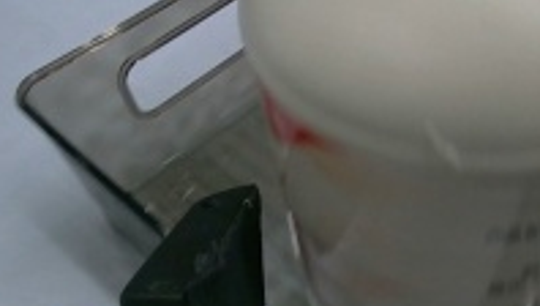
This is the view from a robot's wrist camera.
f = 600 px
the tray located at (214,96) observed depth = 28cm
deeper object, the surface at (145,64) vs the surface at (225,135) = the surface at (145,64)
the surface at (216,94) distance to camera = 28cm
